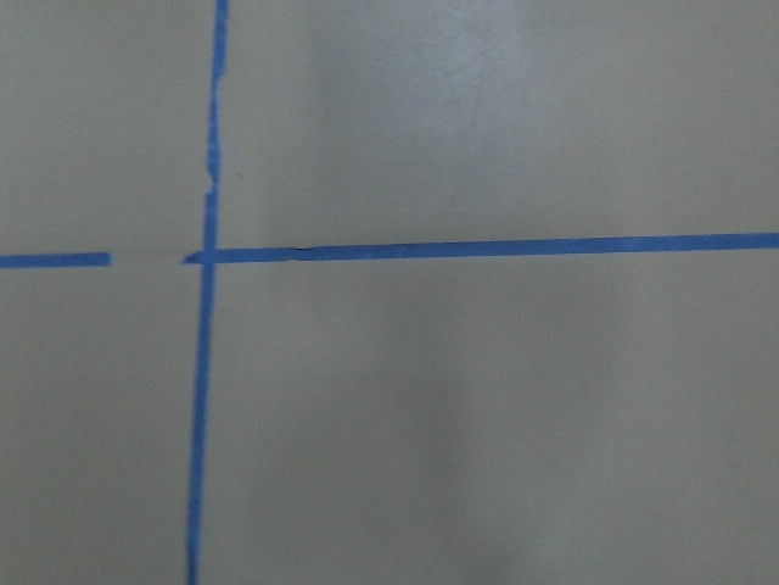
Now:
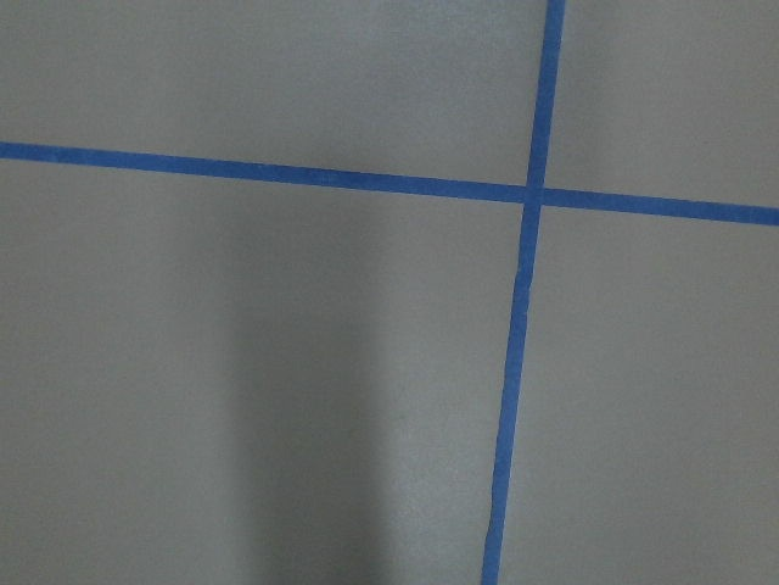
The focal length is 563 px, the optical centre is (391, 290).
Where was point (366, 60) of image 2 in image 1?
[645, 140]
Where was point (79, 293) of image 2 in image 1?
[397, 376]
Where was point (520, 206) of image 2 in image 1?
out of view
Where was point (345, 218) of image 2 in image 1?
[645, 280]
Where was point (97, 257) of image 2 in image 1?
[412, 341]
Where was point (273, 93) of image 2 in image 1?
[563, 177]
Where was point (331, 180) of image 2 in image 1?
[628, 247]
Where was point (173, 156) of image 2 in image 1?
[477, 242]
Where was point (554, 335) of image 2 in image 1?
out of view
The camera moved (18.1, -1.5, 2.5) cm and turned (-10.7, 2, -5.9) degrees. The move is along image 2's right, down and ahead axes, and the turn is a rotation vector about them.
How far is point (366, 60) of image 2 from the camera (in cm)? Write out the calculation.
In image 1: (645, 140)
Lens distortion: small
With the camera's turn undone = (645, 140) rotated by (10.7, -2, 5.9) degrees = (658, 52)
Shift in x = 658 - 366 = 292 px
Pixels from centre = 658 - 391 = 267 px
Depth = (focal length * move right - pixels from centre * move ahead) / shift = (563 * 18.1 - 267 * 2.5) / 292 = (10190.3 - 667.5) / 292 = 9522.8 / 292 = 32.6 cm
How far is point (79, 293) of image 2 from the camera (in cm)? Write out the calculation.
In image 1: (397, 376)
Lens distortion: small
With the camera's turn undone = (397, 376) rotated by (10.7, -2, 5.9) degrees = (374, 270)
Shift in x = 374 - 79 = 295 px
Pixels from centre = 374 - 391 = -17 px
Depth = (focal length * move right - pixels from centre * move ahead) / shift = (563 * 18.1 - (-17) * 2.5) / 295 = (10190.3 - (-42.5)) / 295 = 10232.8 / 295 = 34.7 cm
